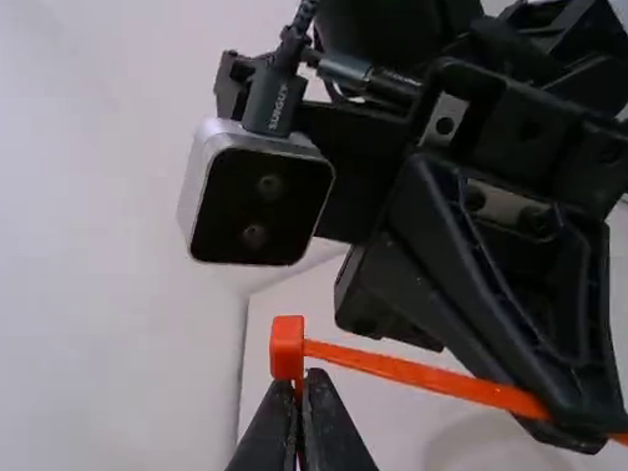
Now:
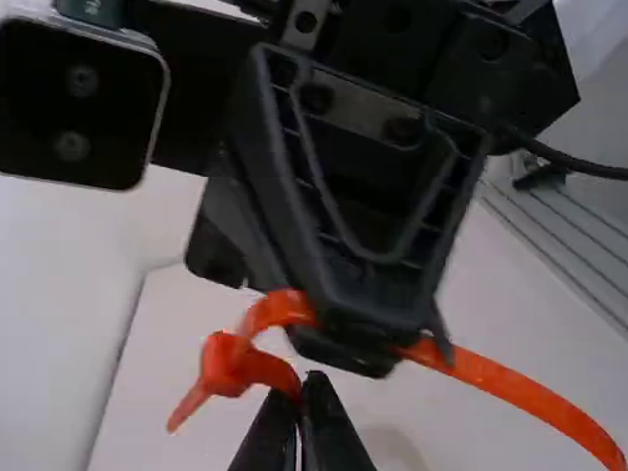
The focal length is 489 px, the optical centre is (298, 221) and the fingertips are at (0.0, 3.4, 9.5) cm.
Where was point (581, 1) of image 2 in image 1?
out of view
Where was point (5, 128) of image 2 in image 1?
[208, 229]
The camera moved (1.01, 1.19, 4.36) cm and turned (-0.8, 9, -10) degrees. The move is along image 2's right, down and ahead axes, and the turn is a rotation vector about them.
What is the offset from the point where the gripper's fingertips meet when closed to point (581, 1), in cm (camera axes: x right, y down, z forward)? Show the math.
Same point in image 1: out of view, so can't triangulate
Depth ≈ 22.3 cm
Right of the camera ≈ 13.1 cm
Down from the camera ≈ -10.2 cm
Offset = (right, down, depth) − fingertips = (13.1, -10.2, 22.3) − (0.0, 3.4, 9.5) = (13.1, -13.6, 12.8) cm
Between the fingers? no
